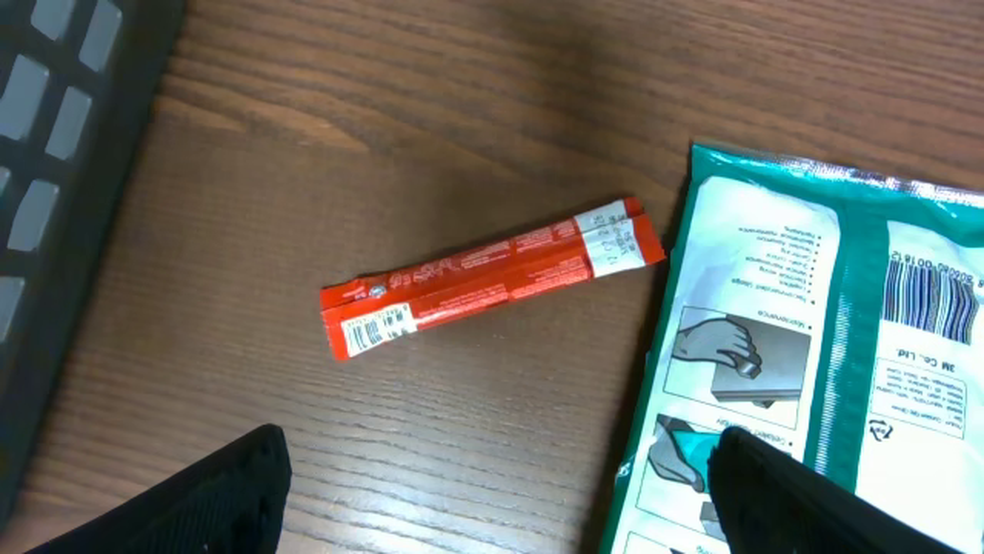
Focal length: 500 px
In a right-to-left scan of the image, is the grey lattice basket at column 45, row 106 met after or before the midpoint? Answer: After
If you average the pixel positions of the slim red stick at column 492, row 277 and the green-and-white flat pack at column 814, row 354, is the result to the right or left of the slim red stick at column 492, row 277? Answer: Right
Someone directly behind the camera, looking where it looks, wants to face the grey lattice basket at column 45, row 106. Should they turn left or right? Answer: Left
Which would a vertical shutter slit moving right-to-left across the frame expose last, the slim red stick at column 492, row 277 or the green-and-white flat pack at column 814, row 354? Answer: The slim red stick
